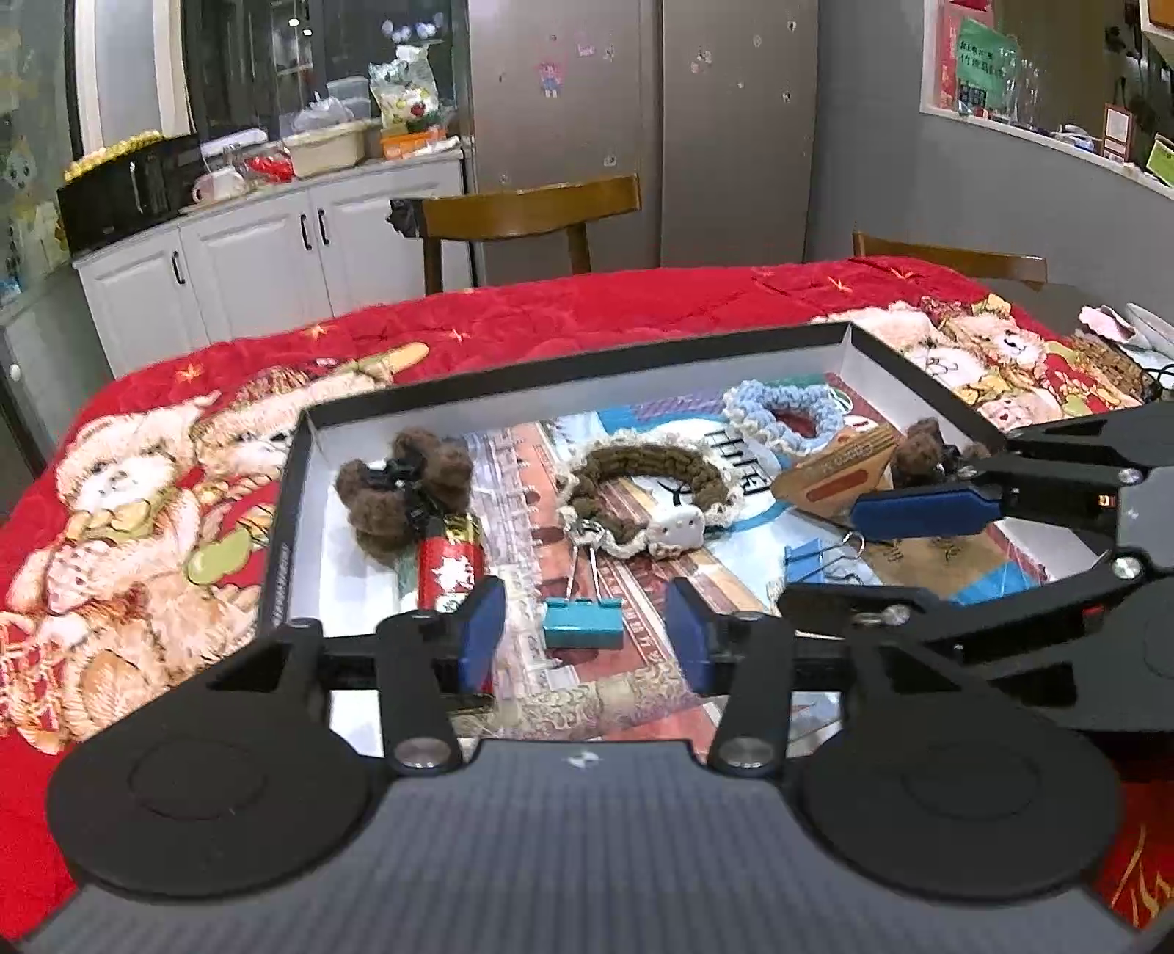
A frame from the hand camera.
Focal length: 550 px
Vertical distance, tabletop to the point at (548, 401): 0.6 in
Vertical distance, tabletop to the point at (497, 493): 0.0 in
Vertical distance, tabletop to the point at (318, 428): 1.1 in
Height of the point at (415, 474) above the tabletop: 1.1 in
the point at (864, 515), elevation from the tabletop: 1.1 in
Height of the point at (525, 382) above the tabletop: 1.1 in
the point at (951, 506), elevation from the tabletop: 1.9 in
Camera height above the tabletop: 6.2 in
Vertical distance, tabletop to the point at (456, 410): 0.8 in
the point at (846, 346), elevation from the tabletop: 0.8 in
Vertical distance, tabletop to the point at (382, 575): 0.0 in
